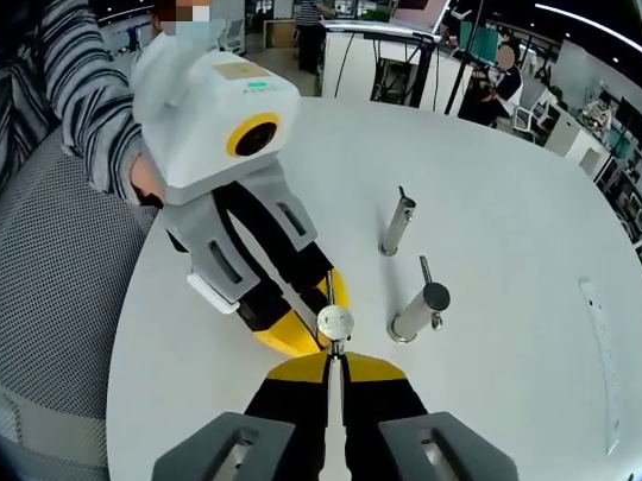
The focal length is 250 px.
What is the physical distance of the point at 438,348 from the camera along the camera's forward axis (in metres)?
0.178

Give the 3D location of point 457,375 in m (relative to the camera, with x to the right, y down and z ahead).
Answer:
(0.111, 0.111, 0.163)

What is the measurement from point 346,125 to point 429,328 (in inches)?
13.23

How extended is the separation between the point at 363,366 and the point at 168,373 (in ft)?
0.511

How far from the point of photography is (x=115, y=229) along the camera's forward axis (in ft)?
0.702

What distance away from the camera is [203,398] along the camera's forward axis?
0.472 ft

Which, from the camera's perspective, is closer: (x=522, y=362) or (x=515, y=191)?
(x=522, y=362)

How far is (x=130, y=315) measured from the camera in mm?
174

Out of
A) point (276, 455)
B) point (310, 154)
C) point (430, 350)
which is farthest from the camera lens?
point (310, 154)

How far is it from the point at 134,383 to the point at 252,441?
17.5cm

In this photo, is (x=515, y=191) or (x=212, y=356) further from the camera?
(x=515, y=191)

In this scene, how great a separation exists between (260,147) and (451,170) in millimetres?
322

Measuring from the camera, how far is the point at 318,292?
0.155 metres

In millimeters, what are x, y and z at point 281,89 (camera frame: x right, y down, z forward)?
(-17, -64, 92)

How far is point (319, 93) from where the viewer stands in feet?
7.798

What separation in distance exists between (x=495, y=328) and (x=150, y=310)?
12.52 inches

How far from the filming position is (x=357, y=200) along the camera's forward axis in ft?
0.905

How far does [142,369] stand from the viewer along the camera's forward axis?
14.7cm

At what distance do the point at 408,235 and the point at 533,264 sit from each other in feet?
0.609

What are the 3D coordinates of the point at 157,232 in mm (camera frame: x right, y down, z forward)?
(-178, -9, 233)

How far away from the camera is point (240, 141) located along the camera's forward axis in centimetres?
9.8

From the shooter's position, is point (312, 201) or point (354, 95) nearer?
point (312, 201)

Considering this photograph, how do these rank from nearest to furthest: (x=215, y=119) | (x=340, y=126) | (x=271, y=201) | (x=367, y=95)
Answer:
(x=215, y=119) → (x=271, y=201) → (x=340, y=126) → (x=367, y=95)
